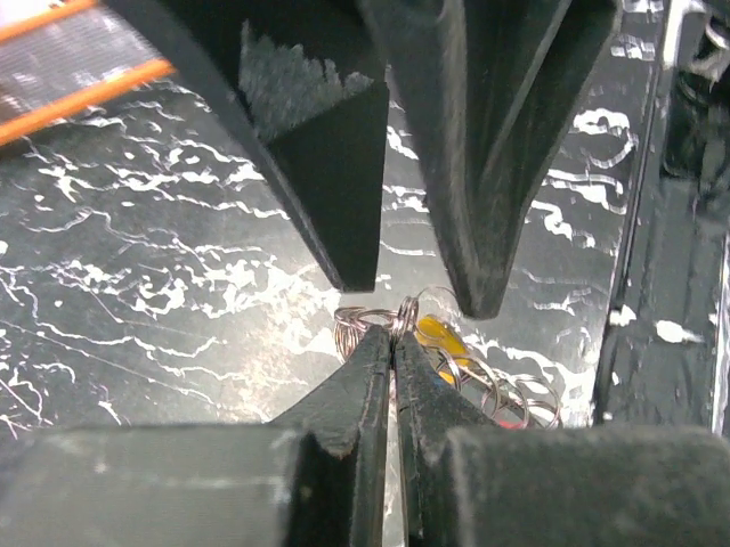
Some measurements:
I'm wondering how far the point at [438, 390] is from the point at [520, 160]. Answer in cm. ~6.1 centimeters
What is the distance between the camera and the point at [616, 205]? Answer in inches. ~14.5 inches
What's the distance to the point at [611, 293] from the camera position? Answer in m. ~0.338 meters
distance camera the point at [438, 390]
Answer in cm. ~9.1 centimeters
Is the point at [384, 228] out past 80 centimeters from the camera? No
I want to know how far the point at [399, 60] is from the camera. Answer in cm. ~8.4 centimeters
